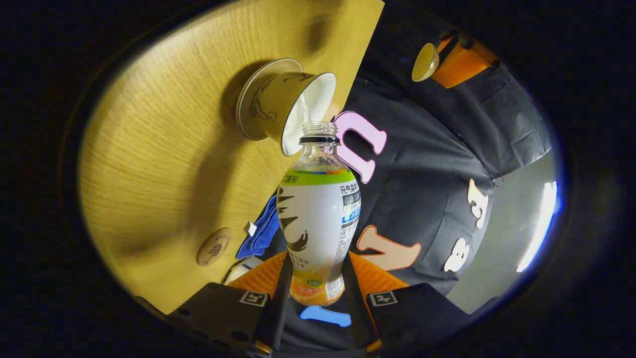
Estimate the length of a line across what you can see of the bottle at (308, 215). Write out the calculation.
Real size ≈ 5.5 cm
Edges: (279, 220), (360, 207)
Size in pixels = √((360 − 279)² + (220 − 207)²) = 82 px
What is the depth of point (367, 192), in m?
0.693
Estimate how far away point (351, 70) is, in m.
0.402
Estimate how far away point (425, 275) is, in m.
0.538
